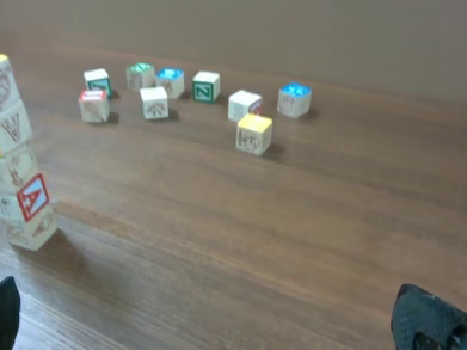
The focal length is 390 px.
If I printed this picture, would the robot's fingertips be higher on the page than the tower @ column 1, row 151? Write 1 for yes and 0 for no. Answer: 0
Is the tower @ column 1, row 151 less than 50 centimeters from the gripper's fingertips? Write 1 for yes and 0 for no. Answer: 1
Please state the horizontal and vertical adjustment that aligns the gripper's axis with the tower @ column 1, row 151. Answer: left 13.6 centimeters, down 2.9 centimeters
